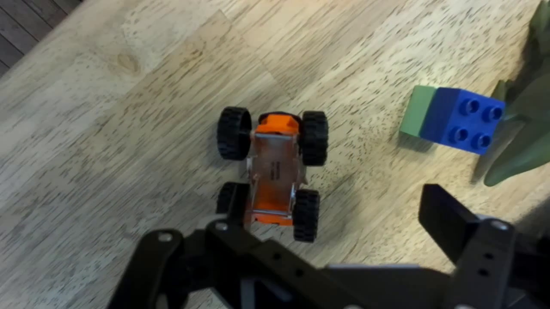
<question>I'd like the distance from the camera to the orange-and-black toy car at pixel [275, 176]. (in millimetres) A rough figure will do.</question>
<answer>That's 165 mm.</answer>
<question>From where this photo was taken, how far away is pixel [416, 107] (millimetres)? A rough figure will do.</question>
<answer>Estimated at 201 mm.</answer>
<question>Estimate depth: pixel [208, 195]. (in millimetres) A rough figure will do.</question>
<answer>Somewhere near 195 mm.</answer>
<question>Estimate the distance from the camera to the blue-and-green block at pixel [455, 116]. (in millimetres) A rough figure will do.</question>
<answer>It's about 172 mm away.</answer>
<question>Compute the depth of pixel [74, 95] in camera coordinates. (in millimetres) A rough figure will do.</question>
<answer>162 mm from the camera.</answer>
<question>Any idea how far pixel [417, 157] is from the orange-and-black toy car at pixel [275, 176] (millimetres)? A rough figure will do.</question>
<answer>Straight line: 115 mm.</answer>
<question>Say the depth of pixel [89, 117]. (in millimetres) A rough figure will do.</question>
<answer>About 167 mm from the camera.</answer>
